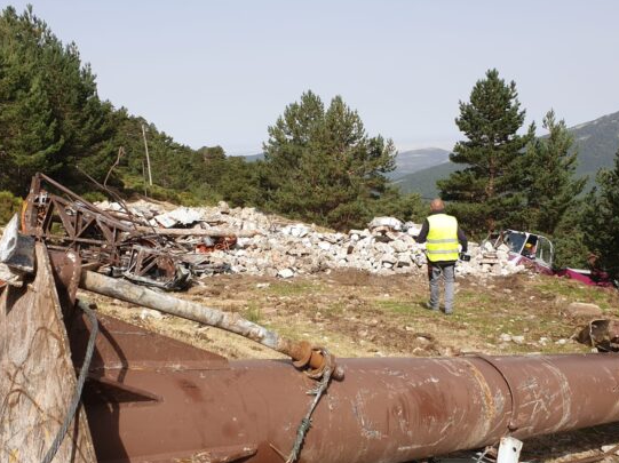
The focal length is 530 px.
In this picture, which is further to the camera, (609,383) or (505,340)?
(505,340)

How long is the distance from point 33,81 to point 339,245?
52.0 feet

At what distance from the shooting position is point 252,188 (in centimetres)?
3889

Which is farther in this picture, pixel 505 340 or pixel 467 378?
pixel 505 340

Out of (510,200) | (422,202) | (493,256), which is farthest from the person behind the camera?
(422,202)

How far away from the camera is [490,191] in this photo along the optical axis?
27601 mm

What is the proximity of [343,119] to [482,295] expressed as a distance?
2153 centimetres

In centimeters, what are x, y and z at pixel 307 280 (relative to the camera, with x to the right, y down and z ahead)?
(-5, 116, 1229)

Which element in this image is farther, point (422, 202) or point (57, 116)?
point (422, 202)

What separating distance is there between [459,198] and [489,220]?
224cm

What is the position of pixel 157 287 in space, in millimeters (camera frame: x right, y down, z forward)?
(-2905, 1080, 10068)

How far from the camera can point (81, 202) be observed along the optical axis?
10905 mm

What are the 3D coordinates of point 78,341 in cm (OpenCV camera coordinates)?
(-85, 41, 193)

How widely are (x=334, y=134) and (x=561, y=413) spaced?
28230mm

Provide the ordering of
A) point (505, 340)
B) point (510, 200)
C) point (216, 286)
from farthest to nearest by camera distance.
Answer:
point (510, 200)
point (216, 286)
point (505, 340)

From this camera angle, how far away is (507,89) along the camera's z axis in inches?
1042

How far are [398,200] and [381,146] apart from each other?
11.6ft

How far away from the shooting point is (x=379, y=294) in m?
11.0

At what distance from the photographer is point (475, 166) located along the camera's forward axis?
1100 inches

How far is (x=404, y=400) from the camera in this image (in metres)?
2.64

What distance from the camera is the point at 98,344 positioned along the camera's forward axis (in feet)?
6.63

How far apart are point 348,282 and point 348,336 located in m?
4.55

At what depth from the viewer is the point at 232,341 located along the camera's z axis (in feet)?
23.3
